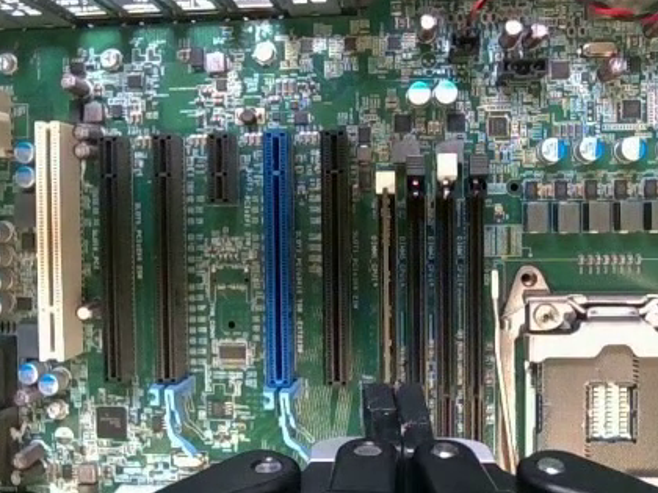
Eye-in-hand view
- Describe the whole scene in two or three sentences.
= A green computer motherboard fills the view, with long vertical slots in white, black and blue, and a metal-framed processor socket at the right. Many small capacitors and chips are scattered across the board. A dark gripper reaches in from the bottom edge.
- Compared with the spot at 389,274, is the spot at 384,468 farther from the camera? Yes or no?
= no
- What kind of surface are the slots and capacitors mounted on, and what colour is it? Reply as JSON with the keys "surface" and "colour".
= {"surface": "circuit board", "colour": "green"}
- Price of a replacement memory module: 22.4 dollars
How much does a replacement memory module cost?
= A replacement memory module costs 22.4 dollars.
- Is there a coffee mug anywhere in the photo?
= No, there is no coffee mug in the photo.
